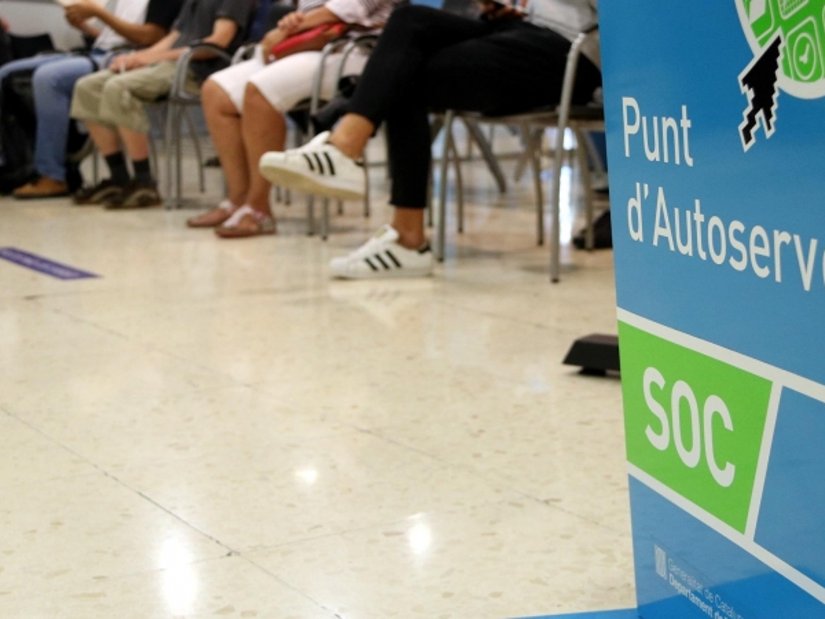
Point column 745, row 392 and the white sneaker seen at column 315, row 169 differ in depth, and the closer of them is point column 745, row 392.
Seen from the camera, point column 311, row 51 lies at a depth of 17.4 feet.
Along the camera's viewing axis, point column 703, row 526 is 8.6 feet out.
